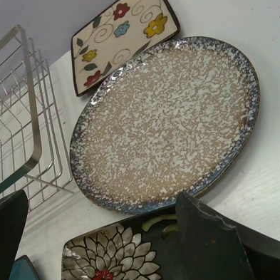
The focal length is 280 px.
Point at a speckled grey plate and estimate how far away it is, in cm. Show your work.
Position in the image: (169, 121)
Endpoints: (103, 207), (226, 43)
Span in the image = √((226 − 103)² + (207 − 43)²) = 205 px
True span ≈ 26.6 cm
Depth = focal length × true span / span in the image = 280 × 26.6 / 205 = 36.3 cm
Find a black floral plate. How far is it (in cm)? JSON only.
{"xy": [120, 277], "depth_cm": 31.4}
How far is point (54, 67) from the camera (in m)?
0.65
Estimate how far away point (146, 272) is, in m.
0.30
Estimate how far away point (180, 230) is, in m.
0.14
